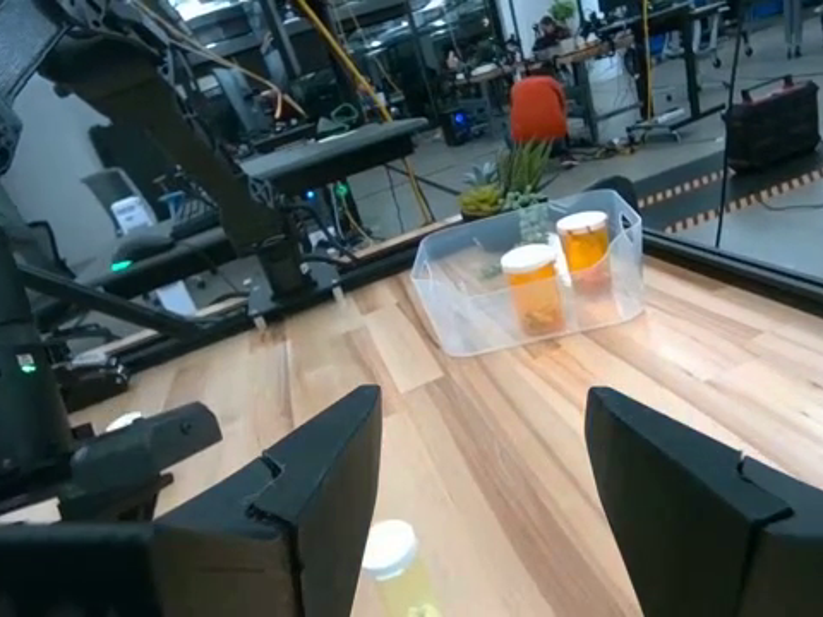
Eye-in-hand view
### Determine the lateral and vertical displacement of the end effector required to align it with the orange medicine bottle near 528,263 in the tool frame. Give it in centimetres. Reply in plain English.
It's 6.5 centimeters right and 7.1 centimeters down in the gripper's frame.

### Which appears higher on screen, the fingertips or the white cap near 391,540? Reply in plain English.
The fingertips are higher in the photo.

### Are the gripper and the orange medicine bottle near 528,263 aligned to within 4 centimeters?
No

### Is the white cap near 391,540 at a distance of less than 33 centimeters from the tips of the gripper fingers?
Yes

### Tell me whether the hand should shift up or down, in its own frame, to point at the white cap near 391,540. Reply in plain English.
In the gripper's frame, pointing straight at the white cap near 391,540 requires the gripper to move down.

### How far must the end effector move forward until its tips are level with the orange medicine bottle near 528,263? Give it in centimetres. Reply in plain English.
35.7 centimeters.

